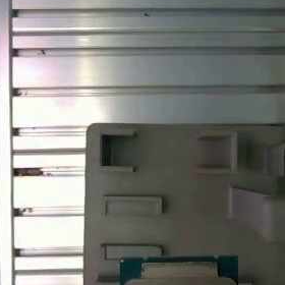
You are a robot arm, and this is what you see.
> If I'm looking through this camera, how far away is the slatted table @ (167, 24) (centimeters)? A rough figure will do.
41 centimeters.
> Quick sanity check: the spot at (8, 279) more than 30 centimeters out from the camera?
Yes.
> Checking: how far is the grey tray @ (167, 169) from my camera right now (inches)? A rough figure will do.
16 inches.
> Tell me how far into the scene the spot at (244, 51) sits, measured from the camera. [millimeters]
410 millimeters.
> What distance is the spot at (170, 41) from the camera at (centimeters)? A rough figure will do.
41 centimeters.
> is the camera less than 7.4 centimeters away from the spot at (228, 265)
No.
